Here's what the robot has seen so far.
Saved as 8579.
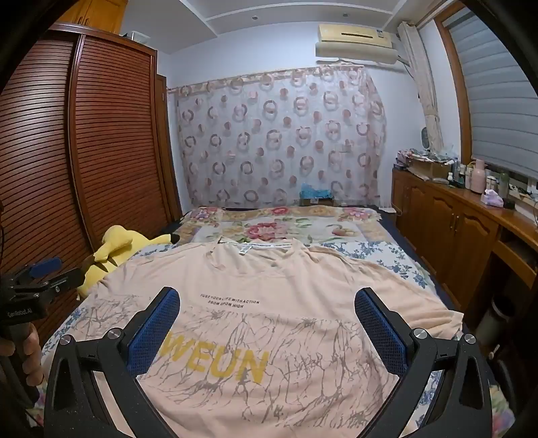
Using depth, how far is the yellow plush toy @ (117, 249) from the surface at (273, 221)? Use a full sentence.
The straight-line distance between the yellow plush toy @ (117, 249) and the surface at (273, 221) is 0.80 metres.
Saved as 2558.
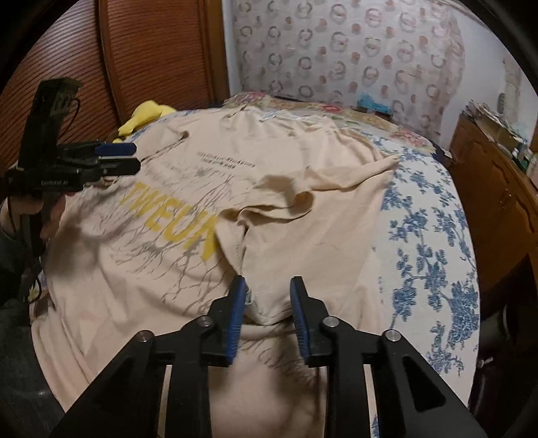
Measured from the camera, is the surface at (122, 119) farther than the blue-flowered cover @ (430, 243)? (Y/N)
Y
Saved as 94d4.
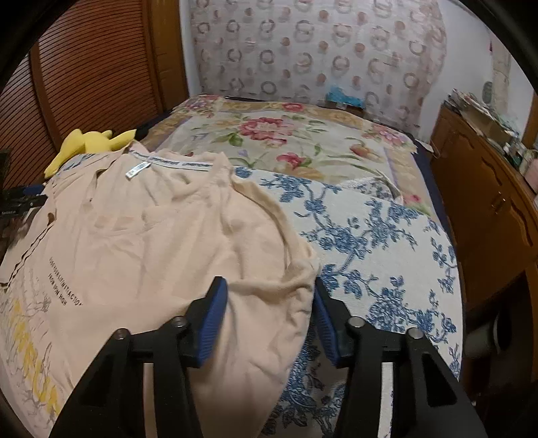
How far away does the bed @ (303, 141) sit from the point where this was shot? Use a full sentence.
In camera coordinates, the bed @ (303, 141) has a depth of 0.67 metres.
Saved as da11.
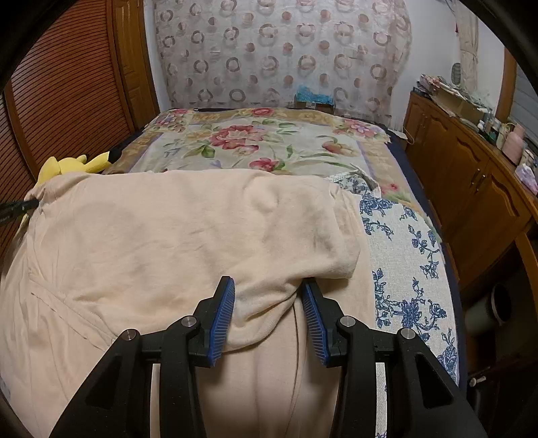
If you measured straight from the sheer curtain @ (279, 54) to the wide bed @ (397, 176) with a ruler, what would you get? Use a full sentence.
From the sheer curtain @ (279, 54) to the wide bed @ (397, 176) it is 1.40 metres.
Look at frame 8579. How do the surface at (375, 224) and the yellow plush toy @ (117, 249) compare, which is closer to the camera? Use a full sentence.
Comparing the surface at (375, 224) with the yellow plush toy @ (117, 249), the nearer to the camera is the yellow plush toy @ (117, 249).
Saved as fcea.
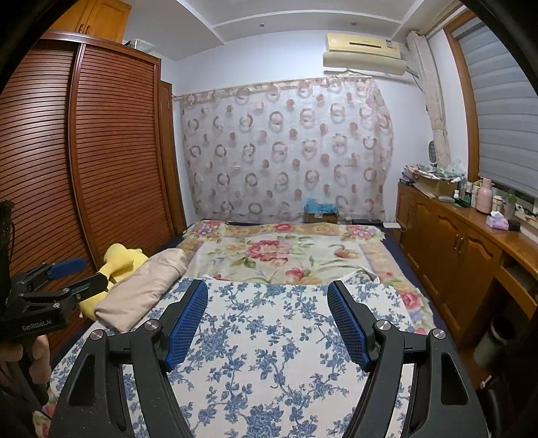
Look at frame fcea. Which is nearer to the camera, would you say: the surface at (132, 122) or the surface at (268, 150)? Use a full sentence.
From the camera's viewpoint, the closer of the surface at (132, 122) and the surface at (268, 150) is the surface at (132, 122).
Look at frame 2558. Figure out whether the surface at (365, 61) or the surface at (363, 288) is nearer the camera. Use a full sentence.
Between the surface at (363, 288) and the surface at (365, 61), the lens is nearest to the surface at (363, 288).
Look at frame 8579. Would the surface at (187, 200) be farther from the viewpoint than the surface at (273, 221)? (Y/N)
Y
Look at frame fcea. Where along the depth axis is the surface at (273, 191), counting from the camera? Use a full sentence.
The surface at (273, 191) has a depth from the camera of 2.19 metres.
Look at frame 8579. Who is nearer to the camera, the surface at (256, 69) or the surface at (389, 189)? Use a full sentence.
Between the surface at (256, 69) and the surface at (389, 189), the lens is nearest to the surface at (256, 69).
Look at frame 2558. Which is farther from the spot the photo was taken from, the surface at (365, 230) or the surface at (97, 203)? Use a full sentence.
Of the surface at (365, 230) and the surface at (97, 203), the one sitting further away is the surface at (97, 203).
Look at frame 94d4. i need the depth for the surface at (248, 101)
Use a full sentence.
Looking through the camera, the surface at (248, 101) is about 1.05 metres away.
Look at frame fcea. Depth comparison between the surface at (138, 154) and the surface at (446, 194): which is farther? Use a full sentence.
Of the surface at (138, 154) and the surface at (446, 194), the one sitting further away is the surface at (446, 194).
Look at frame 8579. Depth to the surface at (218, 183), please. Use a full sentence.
Measured from the camera, the surface at (218, 183) is 2.27 metres away.
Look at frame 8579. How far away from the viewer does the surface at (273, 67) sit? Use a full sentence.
From the lens, the surface at (273, 67) is about 1.70 metres away.
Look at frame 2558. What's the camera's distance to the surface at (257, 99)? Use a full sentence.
The distance between the camera and the surface at (257, 99) comes out to 1.22 metres.
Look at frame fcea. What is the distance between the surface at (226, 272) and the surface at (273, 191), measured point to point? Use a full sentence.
The distance of the surface at (226, 272) from the surface at (273, 191) is about 1.27 metres.
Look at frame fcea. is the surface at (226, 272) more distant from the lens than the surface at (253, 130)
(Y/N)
N
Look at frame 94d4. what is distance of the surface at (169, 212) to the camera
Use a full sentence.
The surface at (169, 212) appears at a camera distance of 0.15 metres.
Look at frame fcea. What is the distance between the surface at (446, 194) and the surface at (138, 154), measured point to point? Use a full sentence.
The surface at (446, 194) and the surface at (138, 154) sit about 2.21 metres from each other.
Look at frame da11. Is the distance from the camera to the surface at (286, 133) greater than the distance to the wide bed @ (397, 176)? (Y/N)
Y
